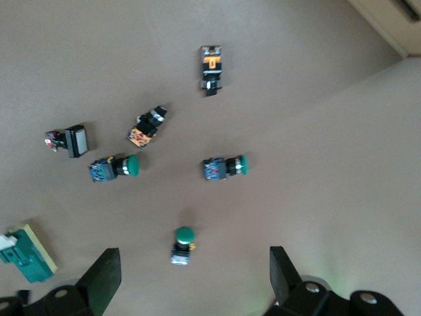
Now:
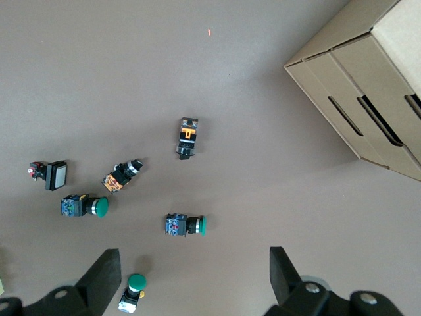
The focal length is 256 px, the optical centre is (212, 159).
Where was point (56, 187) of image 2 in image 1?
[81, 153]
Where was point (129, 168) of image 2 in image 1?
[154, 116]
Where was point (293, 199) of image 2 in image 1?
[334, 118]
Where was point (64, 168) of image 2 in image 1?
[82, 131]
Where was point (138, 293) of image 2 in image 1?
[188, 245]
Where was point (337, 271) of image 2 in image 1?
[386, 187]
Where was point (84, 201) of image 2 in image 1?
[113, 162]
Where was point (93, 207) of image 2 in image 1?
[125, 167]
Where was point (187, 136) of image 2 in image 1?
[212, 66]
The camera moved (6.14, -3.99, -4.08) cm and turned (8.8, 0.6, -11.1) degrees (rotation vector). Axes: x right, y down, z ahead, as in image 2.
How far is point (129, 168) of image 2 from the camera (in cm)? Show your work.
In image 1: (154, 116)
Lens distortion: small
With the camera's turn undone = (154, 116) rotated by (-8.8, -0.6, 11.1) degrees = (158, 145)
Shift in x = 158 - 129 = 29 px
Pixels from centre = 158 - 212 = -54 px
Depth = (focal length · move right - pixels from centre · move ahead) / shift = (256 · 6.14 - (-54) · (-4.08)) / 29 = (1571.84 - 220.32) / 29 = 1351.52 / 29 = 46.6 cm
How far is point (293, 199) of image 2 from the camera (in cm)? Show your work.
In image 1: (334, 118)
Lens distortion: small
With the camera's turn undone = (334, 118) rotated by (-8.8, -0.6, 11.1) degrees = (332, 181)
Shift in x = 332 - 293 = 39 px
Pixels from centre = 332 - 212 = 120 px
Depth = (focal length · move right - pixels from centre · move ahead) / shift = (256 · 6.14 - 120 · (-4.08)) / 39 = (1571.84 - (-489.6)) / 39 = 2061.44 / 39 = 52.9 cm
